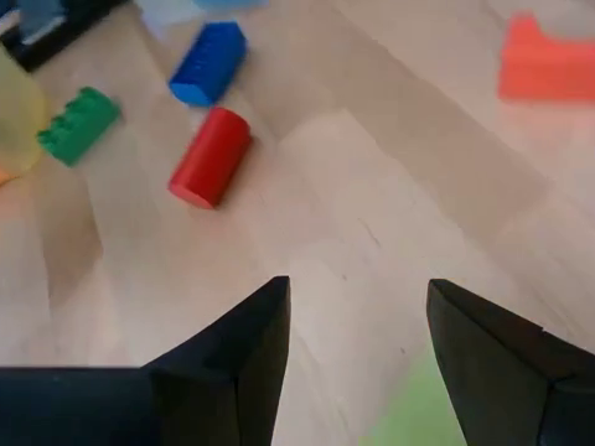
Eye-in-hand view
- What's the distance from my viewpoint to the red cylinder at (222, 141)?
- 24.7 centimetres.
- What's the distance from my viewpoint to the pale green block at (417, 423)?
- 16.5 centimetres.
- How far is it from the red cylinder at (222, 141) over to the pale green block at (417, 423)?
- 18.5 centimetres.
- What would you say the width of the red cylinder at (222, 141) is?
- 3.0 centimetres.
